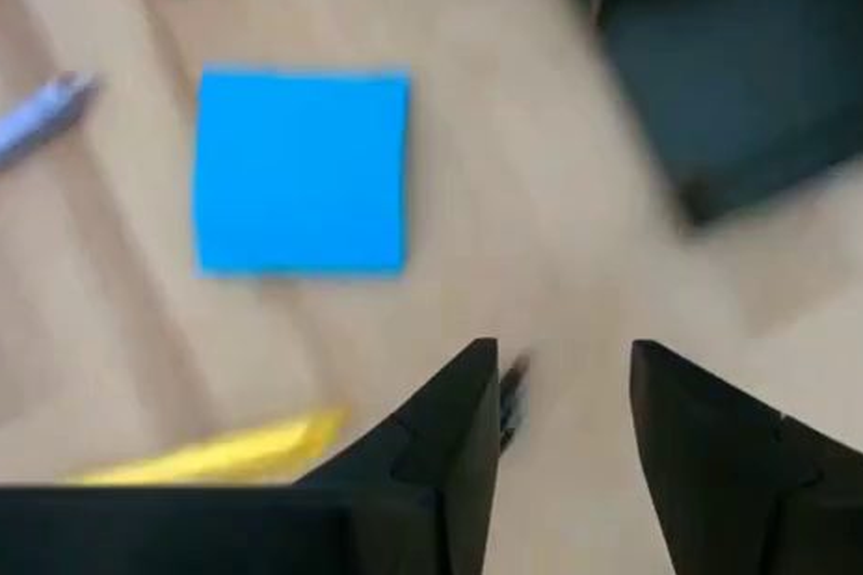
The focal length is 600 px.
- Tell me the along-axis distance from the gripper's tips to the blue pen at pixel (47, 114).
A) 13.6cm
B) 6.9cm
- A) 13.6cm
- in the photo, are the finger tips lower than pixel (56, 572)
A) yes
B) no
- B) no
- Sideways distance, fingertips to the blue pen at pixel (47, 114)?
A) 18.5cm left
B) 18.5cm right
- A) 18.5cm left
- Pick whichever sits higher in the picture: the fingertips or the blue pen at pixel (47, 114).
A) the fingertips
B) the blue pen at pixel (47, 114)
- B) the blue pen at pixel (47, 114)
